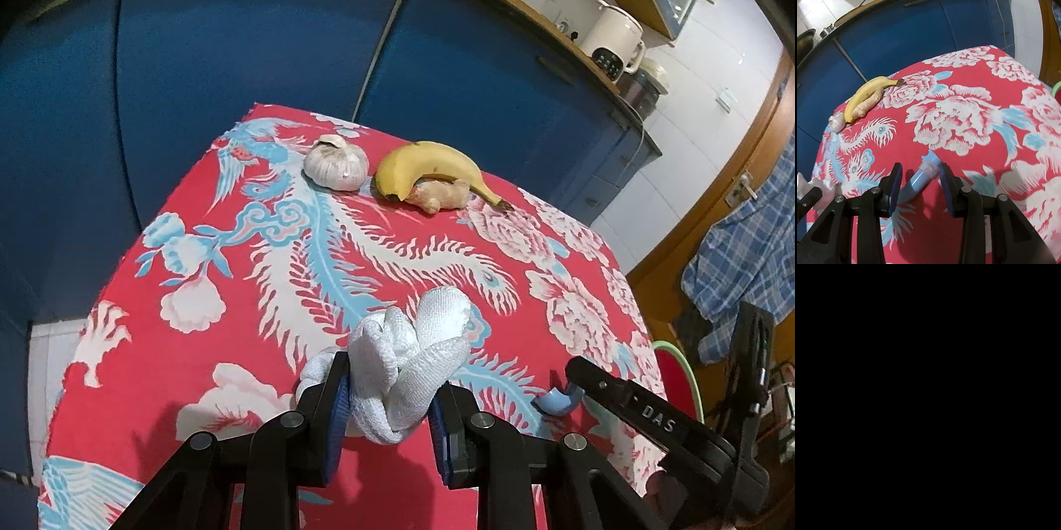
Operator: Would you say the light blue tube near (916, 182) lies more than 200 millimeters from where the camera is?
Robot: No
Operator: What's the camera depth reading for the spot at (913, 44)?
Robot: The camera is 431 millimeters from the spot at (913, 44).
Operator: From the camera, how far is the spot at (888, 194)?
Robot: Close to 75 millimeters.
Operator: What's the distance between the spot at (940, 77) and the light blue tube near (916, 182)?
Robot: Roughly 196 millimeters.
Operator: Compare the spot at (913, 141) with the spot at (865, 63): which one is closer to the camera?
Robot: The spot at (913, 141).
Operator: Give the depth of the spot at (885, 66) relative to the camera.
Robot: Close to 439 millimeters.
